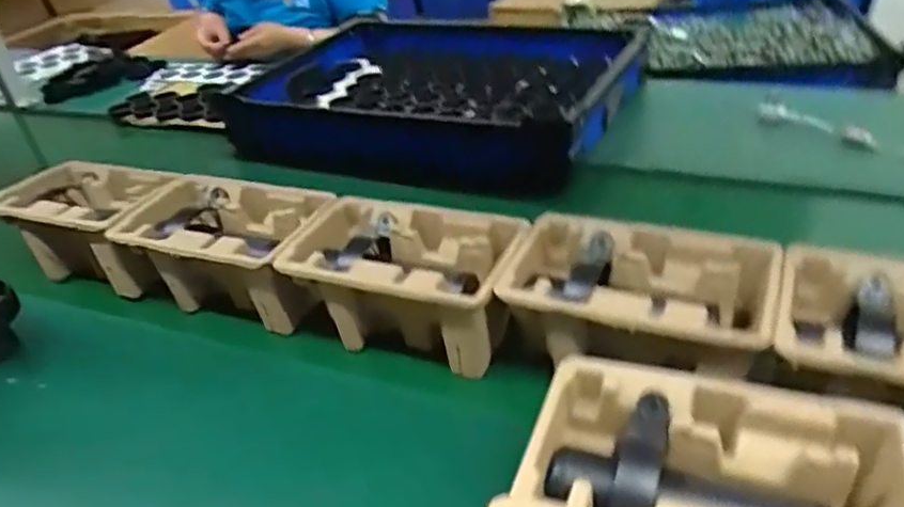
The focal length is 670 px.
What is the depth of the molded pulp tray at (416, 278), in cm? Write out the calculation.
Opposite edges: (272, 265), (508, 313)
Actual size ≈ 25.5 cm
Apparent size = √((508 - 272)² + (313 - 265)²) = 241 px
Distance = focal length · actual size / apparent size = 670 · 25.5 / 241 = 70.9 cm
